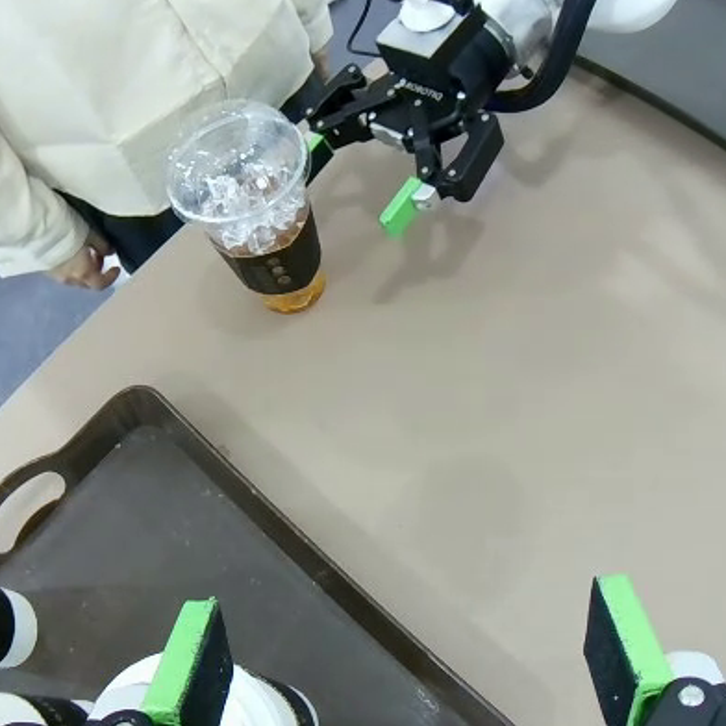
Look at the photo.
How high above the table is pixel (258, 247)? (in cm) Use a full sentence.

Relative to the table, the height of pixel (258, 247) is 10.3 cm.

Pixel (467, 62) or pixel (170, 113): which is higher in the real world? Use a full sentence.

Of pixel (467, 62) and pixel (170, 113), pixel (467, 62) is higher.

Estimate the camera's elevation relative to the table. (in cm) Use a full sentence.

The lens's height over the table is 44.7 cm.

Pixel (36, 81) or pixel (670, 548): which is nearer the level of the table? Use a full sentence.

The one that's lower is pixel (670, 548).

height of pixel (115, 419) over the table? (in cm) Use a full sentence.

Measured up from the table, pixel (115, 419) is at 1.9 cm.

